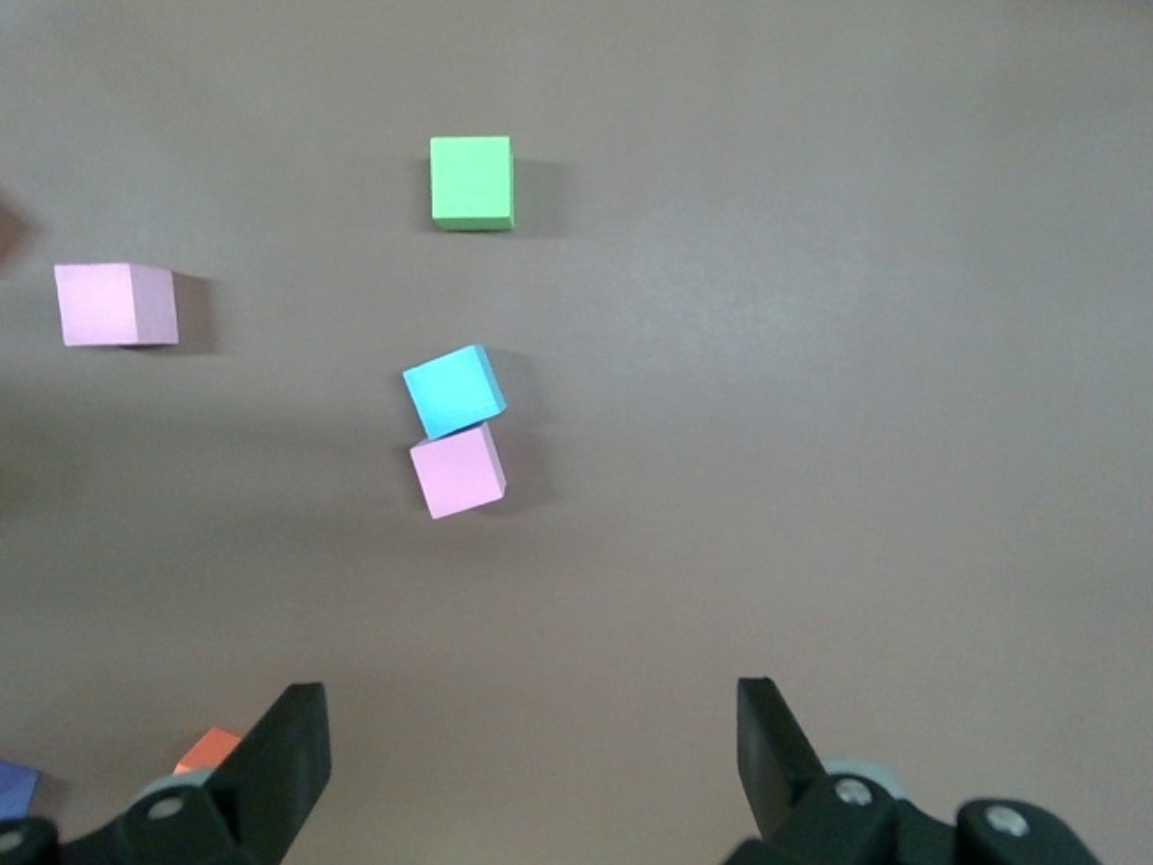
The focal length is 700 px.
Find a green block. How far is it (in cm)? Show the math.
Pixel: (471, 166)
Opposite edges: (433, 183), (512, 183)
Span in pixels = 512 - 433 = 79 px
True span ≈ 6.1 cm
Distance from the camera = focal length × true span / span in pixels = 700 × 6.1 / 79 = 54.1 cm
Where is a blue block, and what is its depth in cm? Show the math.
Pixel: (454, 388)
Opposite edges: (417, 406), (494, 375)
Span in pixels = √((494 - 417)² + (406 - 375)²) = 83 px
True span ≈ 6.5 cm
Distance from the camera = focal length × true span / span in pixels = 700 × 6.5 / 83 = 54.8 cm
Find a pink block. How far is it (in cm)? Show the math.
Pixel: (458, 467)
Opposite edges: (420, 483), (497, 459)
Span in pixels = √((497 - 420)² + (483 - 459)²) = 81 px
True span ≈ 6.5 cm
Distance from the camera = focal length × true span / span in pixels = 700 × 6.5 / 81 = 56.2 cm
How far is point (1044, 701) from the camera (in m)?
0.636
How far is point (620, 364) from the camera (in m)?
0.601
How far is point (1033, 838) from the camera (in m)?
0.091
